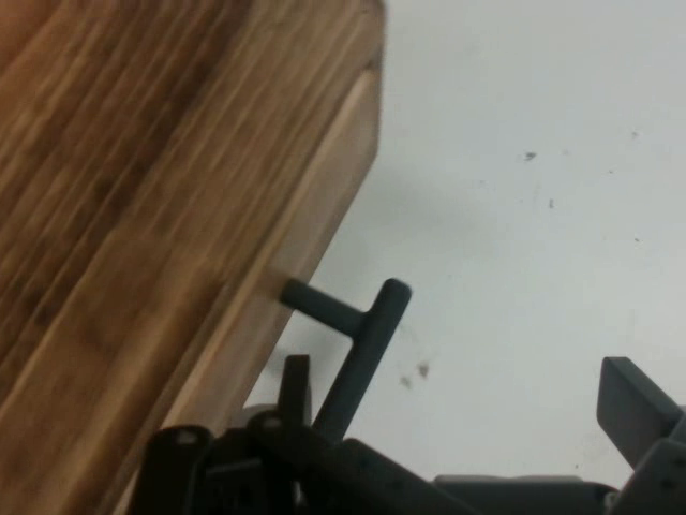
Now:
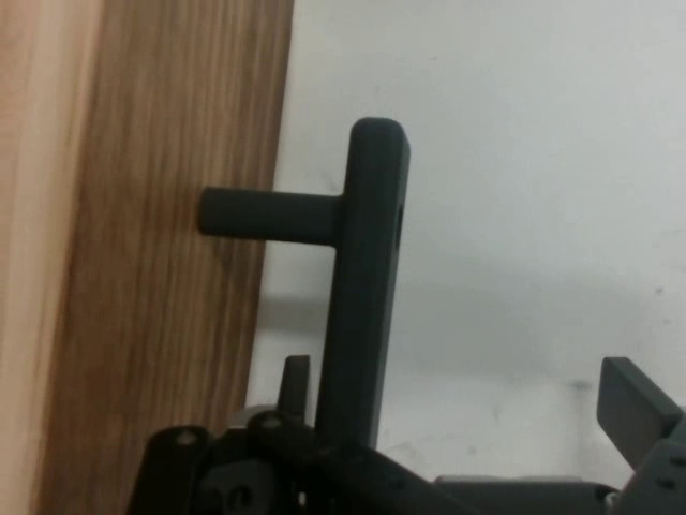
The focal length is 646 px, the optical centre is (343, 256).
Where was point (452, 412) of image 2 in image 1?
hidden
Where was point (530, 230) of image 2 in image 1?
[516, 398]
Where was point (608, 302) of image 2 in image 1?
[548, 459]
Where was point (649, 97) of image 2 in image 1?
[606, 347]
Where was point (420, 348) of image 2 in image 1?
[426, 447]
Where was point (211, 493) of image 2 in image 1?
on the gripper
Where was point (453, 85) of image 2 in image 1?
[498, 292]
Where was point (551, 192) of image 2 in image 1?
[535, 380]
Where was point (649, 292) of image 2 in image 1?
[572, 461]
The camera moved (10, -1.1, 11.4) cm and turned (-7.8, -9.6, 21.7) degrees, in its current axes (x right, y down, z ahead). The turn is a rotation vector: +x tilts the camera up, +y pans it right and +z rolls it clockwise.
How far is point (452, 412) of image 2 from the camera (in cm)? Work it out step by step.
Match in image 1: hidden, so can't triangulate
Estimated depth ≈ 22.7 cm
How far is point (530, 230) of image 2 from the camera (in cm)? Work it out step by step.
Match in image 1: (516, 398)
Lens distortion: small
Corrected for the turn = (516, 398) rotated by (7.8, 9.6, -21.7) degrees = (660, 218)
Parallax in x = 660 - 530 = 130 px
Pixels from centre = 660 - 343 = 317 px
Depth = (focal length · move right - pixels from centre · move ahead) / parallax = (646 · 10 - 317 · 11.4) / 130 = (6460 - 3613.8) / 130 = 2846.2 / 130 = 21.9 cm
